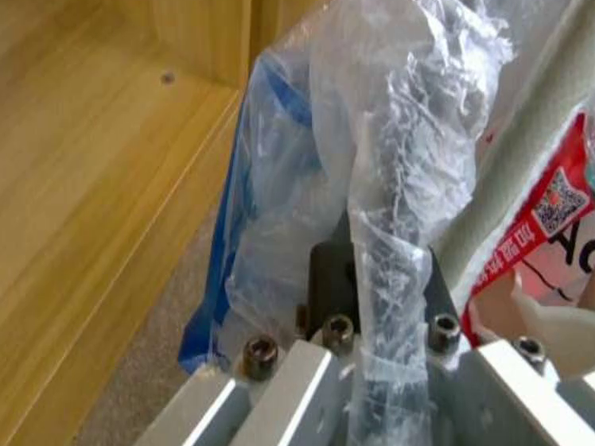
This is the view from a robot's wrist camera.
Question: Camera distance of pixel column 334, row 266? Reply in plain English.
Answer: In camera coordinates, pixel column 334, row 266 has a depth of 12.0 cm.

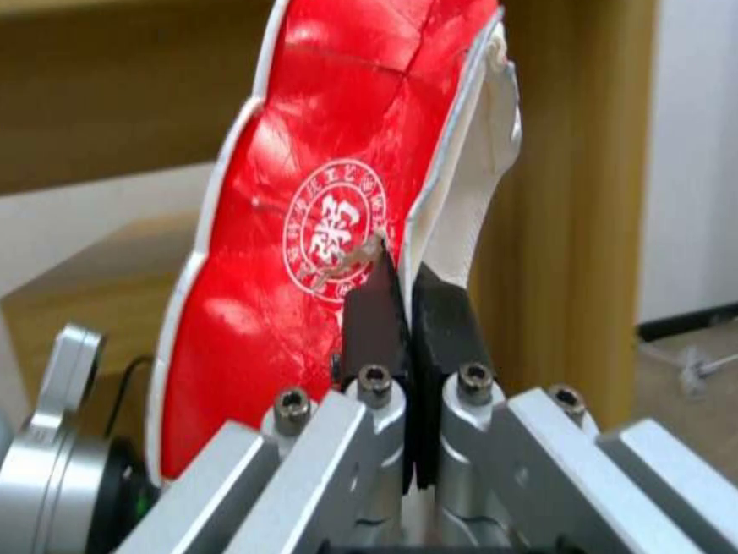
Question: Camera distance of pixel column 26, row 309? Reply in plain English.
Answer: In camera coordinates, pixel column 26, row 309 has a depth of 45.0 cm.

